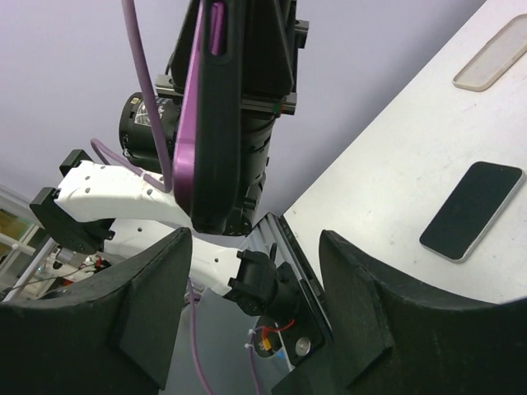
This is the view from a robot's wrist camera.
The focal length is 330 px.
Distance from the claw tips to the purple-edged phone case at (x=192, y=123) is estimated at 8 centimeters.
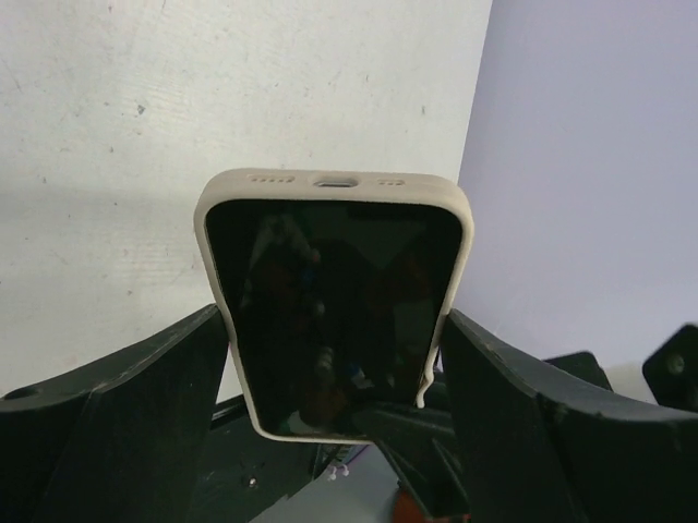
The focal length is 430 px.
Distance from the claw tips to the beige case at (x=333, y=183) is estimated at 5 centimeters.
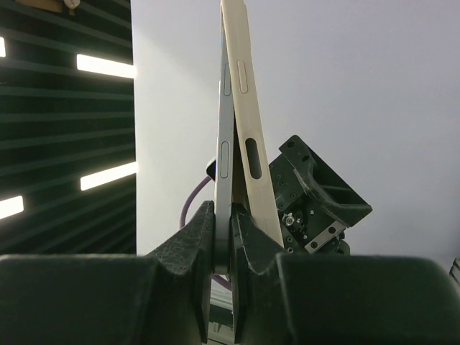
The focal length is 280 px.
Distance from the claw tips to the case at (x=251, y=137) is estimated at 4 centimeters.
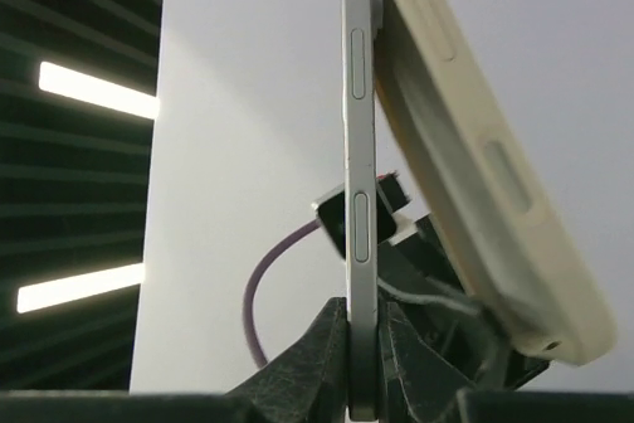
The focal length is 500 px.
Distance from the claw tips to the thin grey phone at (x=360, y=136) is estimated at 5 centimeters.
